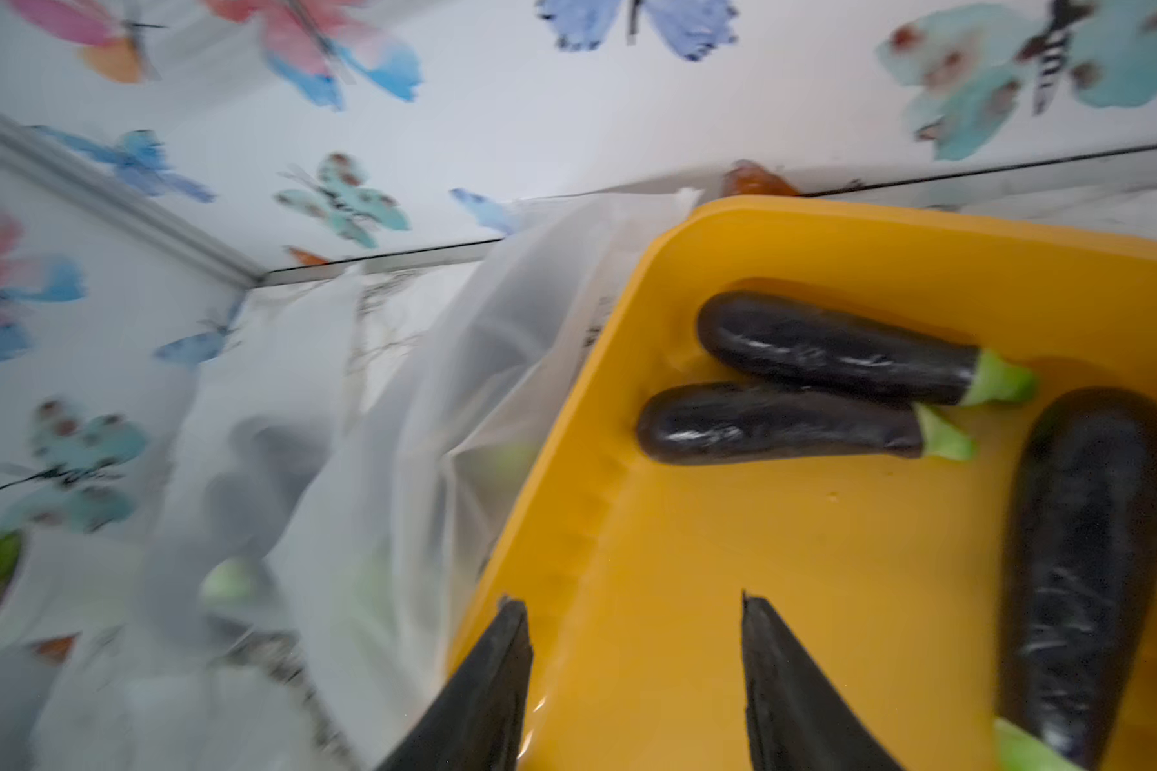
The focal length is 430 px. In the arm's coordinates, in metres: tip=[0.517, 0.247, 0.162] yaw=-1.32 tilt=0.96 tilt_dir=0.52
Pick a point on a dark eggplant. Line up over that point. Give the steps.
Dark eggplant: pixel (720, 422)
Where the gripper would land: (729, 616)
Gap right in the image ≈ 0.010 m (as if seen from straight overhead; perspective puts the point's pixel left of the landing spot)
Gap up in the image ≈ 0.083 m
Image right, in the arm's axes = (cos(yaw), sin(yaw)) = (cos(-1.32), sin(-1.32)) = (0.248, -0.969)
Image up, in the arm's axes = (-sin(yaw), cos(yaw)) = (0.969, 0.248)
Move = gap right · image right + gap up · image up = 0.010 · (0.248, -0.969) + 0.083 · (0.969, 0.248) = (0.083, 0.011) m
Goal = tip + move = (0.517, 0.247) + (0.083, 0.011) = (0.600, 0.258) m
Length of the move = √(0.083² + 0.011²) = 0.084 m
Lined up already (within 0.02 m)? 0.084 ≥ 0.02, so no
